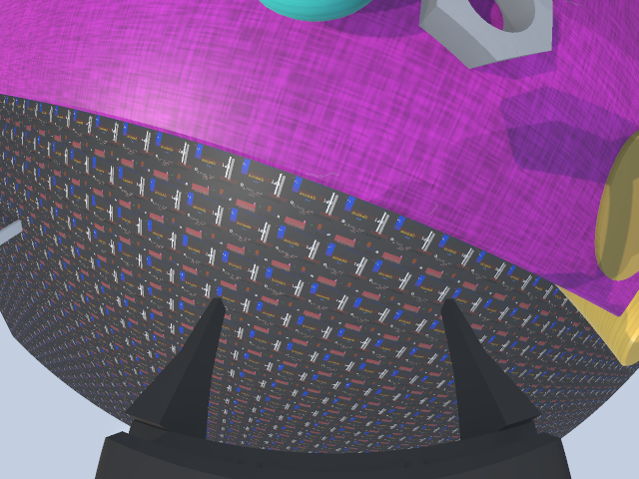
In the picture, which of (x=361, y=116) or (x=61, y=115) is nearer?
(x=361, y=116)

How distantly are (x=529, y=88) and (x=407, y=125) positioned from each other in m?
0.05

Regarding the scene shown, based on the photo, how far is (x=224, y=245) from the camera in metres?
1.20

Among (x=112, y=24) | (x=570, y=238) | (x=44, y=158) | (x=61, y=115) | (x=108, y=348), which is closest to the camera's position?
(x=112, y=24)

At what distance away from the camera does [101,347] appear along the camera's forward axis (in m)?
1.80

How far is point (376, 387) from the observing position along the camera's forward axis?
1560mm

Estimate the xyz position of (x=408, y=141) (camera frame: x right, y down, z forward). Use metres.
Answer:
(0.030, -0.033, 0.085)

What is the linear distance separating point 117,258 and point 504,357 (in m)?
2.45

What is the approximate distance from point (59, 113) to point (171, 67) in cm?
178.7

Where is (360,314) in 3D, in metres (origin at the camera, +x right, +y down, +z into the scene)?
(0.198, 0.365, 1.298)

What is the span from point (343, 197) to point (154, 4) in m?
1.00

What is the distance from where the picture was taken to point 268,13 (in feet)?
0.23

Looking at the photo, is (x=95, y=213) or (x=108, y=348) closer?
(x=95, y=213)

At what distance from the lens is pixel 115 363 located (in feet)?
6.14

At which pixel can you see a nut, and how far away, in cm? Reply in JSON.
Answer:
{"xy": [485, 39], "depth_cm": 5.1}

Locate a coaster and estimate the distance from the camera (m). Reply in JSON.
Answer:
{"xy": [632, 204], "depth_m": 0.075}

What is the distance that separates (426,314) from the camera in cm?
126.9

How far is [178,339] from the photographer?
1.54 m

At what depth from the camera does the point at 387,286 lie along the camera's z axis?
1214mm
